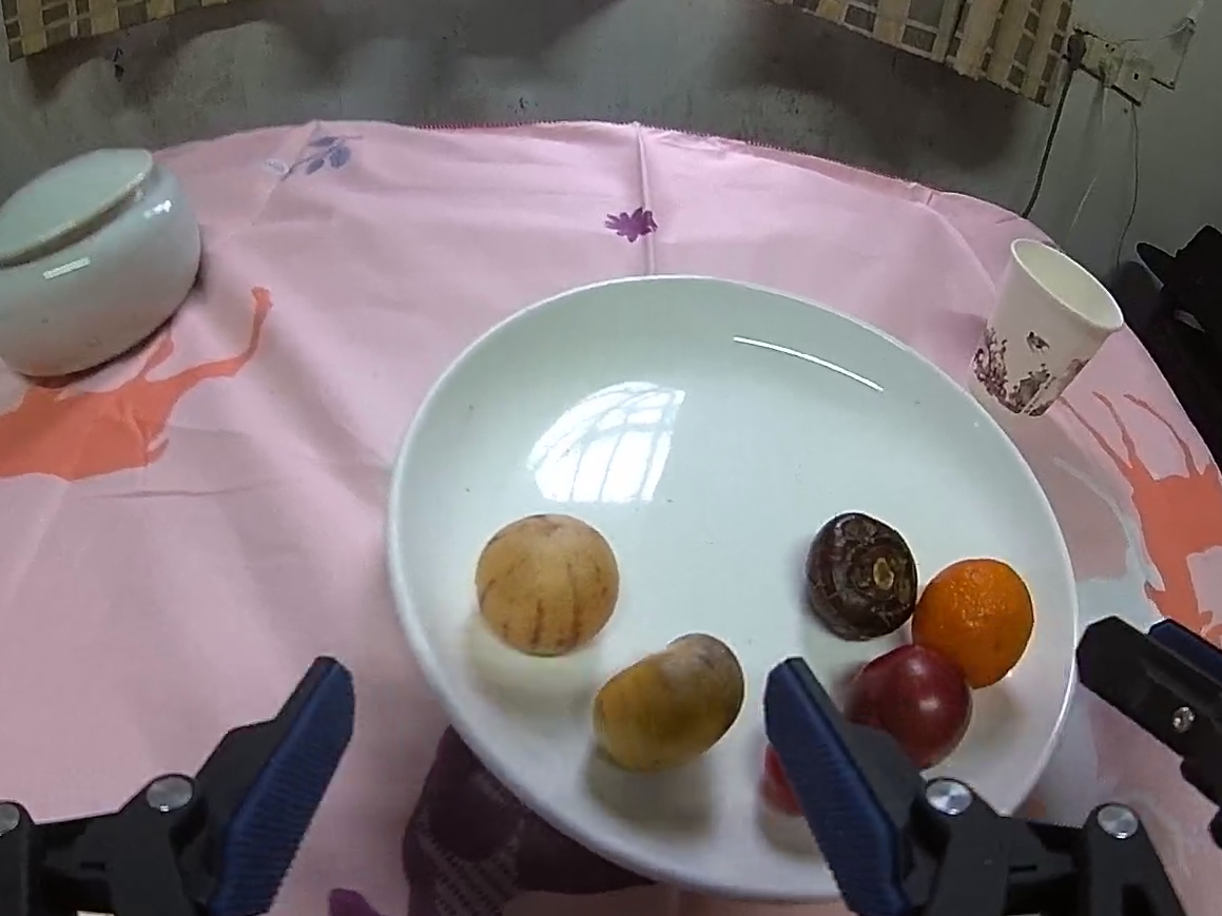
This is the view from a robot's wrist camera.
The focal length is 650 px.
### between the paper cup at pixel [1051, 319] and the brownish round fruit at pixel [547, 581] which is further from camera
paper cup

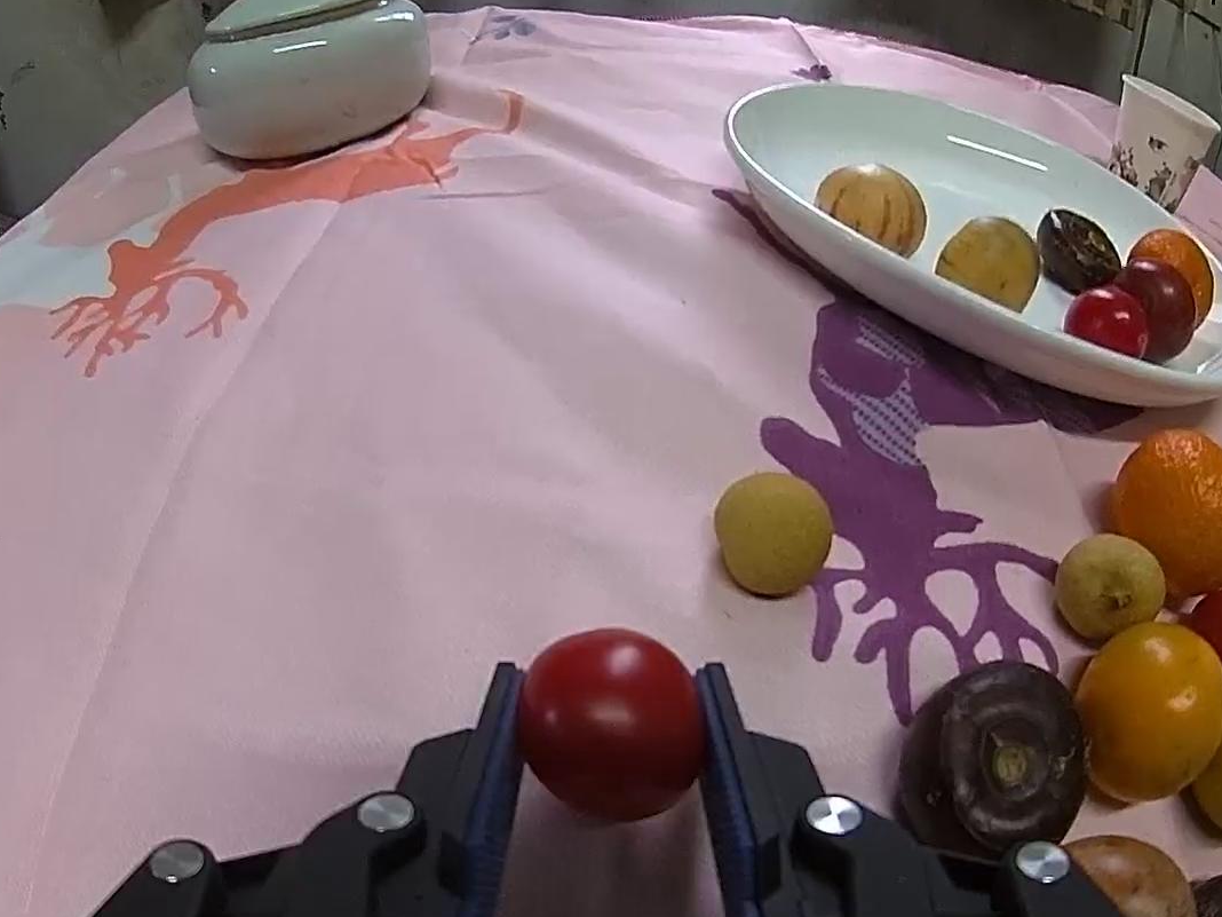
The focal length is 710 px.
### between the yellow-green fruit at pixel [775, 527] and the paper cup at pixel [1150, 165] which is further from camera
paper cup

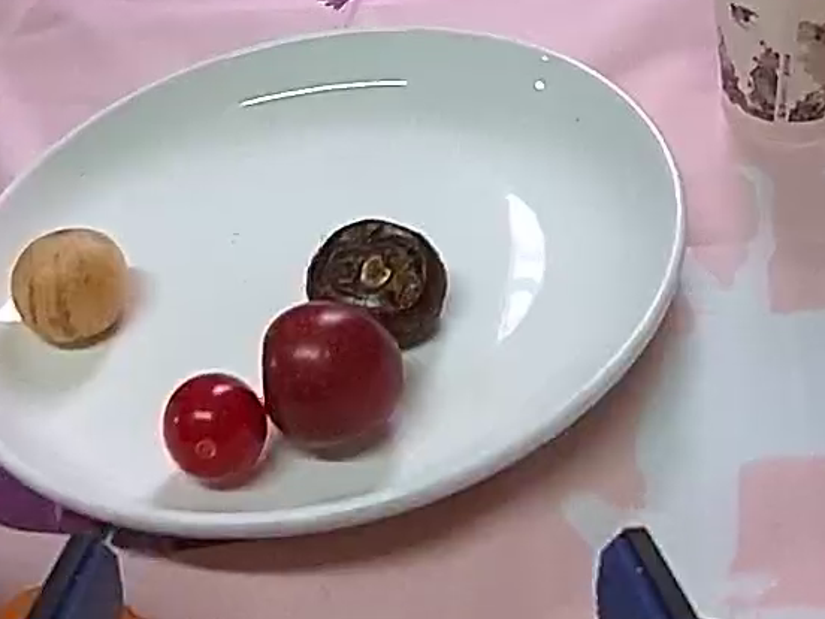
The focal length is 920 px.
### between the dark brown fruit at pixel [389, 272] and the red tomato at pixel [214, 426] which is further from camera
dark brown fruit

